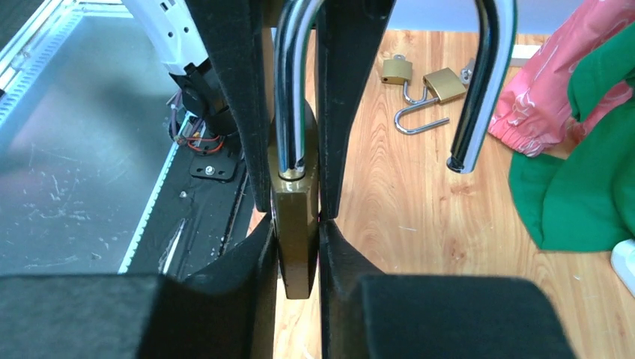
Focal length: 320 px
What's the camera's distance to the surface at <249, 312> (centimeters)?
8.2 cm
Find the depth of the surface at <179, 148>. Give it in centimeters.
50.8 cm
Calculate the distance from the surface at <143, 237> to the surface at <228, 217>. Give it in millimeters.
119 mm
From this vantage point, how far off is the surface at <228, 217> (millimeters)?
451 mm
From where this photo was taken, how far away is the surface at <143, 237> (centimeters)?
44.3 cm
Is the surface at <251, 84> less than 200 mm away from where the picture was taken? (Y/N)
Y
